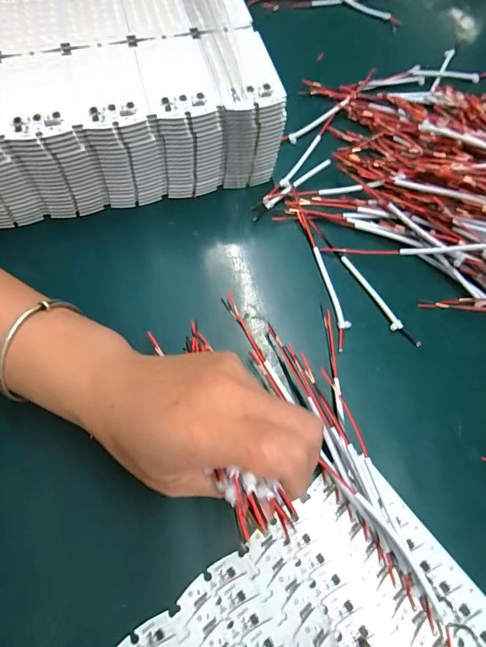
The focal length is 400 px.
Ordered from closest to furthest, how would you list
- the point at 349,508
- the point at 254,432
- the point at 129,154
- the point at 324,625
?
the point at 254,432 → the point at 324,625 → the point at 349,508 → the point at 129,154

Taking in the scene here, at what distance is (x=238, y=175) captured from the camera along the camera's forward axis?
0.35 m

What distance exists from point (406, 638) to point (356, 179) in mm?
331

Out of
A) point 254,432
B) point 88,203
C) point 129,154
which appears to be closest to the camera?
point 254,432

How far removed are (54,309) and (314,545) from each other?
8.42 inches

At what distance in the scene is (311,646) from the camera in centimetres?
21.6

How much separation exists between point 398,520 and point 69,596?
0.20 m

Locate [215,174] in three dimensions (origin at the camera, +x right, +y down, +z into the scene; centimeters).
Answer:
(-2.4, -12.8, 34.5)

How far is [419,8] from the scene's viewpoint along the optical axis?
0.54 meters

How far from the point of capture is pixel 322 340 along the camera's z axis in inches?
11.93

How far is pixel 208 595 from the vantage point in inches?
9.28

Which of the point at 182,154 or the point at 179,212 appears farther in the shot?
the point at 179,212

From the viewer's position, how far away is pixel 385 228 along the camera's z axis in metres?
0.34

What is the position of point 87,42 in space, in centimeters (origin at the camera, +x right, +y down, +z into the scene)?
(-12.1, -21.9, 31.1)

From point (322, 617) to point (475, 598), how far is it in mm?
84

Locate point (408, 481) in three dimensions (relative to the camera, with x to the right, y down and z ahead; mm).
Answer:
(110, 105, 265)

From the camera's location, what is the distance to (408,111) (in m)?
0.39

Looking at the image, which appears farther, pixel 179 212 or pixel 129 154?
pixel 179 212

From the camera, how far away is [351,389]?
11.55 inches

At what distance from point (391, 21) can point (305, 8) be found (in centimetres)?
10.4

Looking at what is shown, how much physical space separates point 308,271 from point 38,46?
27.0 cm

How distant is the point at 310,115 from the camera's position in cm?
39.8

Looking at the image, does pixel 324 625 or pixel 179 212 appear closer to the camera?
pixel 324 625
